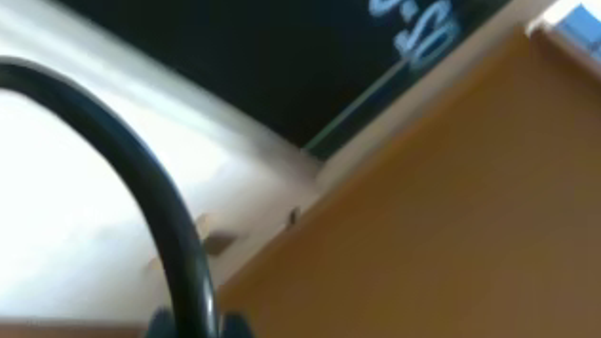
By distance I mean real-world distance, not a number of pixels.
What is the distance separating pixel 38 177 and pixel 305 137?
0.422 m

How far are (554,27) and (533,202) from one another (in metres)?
0.247

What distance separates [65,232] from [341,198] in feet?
1.479

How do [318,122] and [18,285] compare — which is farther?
[318,122]

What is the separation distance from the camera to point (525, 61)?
906 millimetres

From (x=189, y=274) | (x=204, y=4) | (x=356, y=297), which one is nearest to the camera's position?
(x=189, y=274)

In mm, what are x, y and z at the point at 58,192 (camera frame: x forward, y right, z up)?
(646, -264, -27)

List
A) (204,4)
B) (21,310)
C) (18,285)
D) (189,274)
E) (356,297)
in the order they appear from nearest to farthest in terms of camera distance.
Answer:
(189,274) → (204,4) → (18,285) → (21,310) → (356,297)

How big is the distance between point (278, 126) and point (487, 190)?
12.00 inches

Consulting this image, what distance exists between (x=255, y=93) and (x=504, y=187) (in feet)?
1.227

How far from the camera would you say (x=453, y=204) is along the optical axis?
92.7 centimetres

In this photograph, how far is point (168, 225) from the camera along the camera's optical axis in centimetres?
8.6

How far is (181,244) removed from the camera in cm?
8.6

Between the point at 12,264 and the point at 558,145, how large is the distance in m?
0.714

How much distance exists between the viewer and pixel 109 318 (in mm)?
946

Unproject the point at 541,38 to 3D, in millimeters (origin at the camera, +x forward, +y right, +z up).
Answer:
(908, 332, 184)

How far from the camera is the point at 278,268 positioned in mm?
1036

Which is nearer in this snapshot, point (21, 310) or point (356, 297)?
point (21, 310)

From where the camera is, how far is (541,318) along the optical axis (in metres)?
0.855

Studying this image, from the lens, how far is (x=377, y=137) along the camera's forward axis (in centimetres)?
97.9

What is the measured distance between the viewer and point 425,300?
92.3 centimetres

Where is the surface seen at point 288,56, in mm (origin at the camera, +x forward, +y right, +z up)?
(758, -17, 139)

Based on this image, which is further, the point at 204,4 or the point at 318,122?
the point at 318,122
